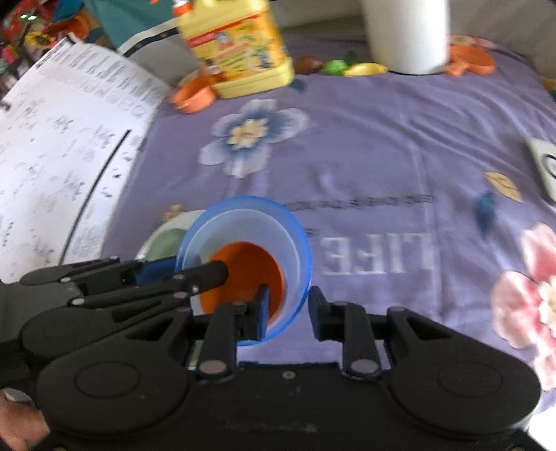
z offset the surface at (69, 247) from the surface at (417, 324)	29 centimeters
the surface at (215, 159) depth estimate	37 centimeters
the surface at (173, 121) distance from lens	48 centimeters
